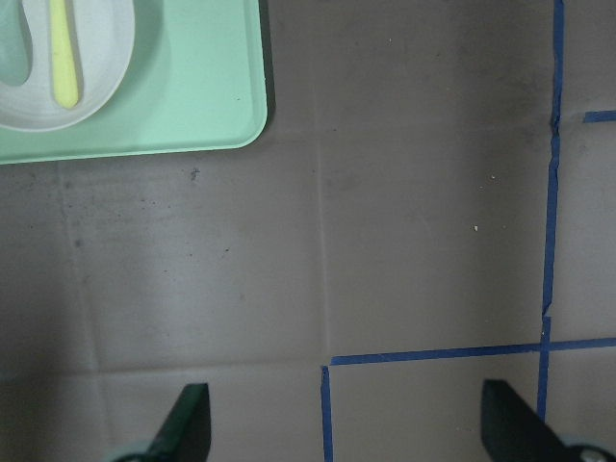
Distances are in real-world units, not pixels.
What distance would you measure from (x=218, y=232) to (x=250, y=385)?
0.560 feet

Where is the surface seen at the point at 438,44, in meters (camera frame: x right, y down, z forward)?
(0.120, -0.175, 0.415)

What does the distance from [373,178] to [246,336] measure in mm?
209

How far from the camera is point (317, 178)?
17.24 inches

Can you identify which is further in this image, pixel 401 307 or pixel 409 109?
pixel 401 307

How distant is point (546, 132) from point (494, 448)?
1.245 ft

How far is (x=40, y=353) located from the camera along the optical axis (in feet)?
1.53

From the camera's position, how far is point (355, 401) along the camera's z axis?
1.599ft

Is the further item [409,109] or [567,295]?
[567,295]

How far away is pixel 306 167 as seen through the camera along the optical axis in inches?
17.15

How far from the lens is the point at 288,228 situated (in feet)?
1.47

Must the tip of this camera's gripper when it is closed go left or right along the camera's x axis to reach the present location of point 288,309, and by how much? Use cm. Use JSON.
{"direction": "left", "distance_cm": 3.4}

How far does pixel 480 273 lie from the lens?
0.46 meters

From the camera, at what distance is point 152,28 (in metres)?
0.41

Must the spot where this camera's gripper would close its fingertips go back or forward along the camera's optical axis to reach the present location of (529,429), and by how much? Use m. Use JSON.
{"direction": "back", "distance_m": 0.046}

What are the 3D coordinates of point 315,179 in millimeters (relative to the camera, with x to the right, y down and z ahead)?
(6, -52, 438)

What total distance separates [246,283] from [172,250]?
0.08m

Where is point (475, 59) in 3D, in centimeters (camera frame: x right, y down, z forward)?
(15.6, -16.2, 41.8)

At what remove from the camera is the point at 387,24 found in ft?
1.35

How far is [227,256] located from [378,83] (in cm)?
22.4

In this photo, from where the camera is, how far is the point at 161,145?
16.84 inches

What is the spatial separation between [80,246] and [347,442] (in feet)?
1.16

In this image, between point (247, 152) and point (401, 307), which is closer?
point (247, 152)

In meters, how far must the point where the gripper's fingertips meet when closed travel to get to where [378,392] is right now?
0.35

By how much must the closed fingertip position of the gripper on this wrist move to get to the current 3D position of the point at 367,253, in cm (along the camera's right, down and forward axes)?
(4.6, -3.6, 29.4)
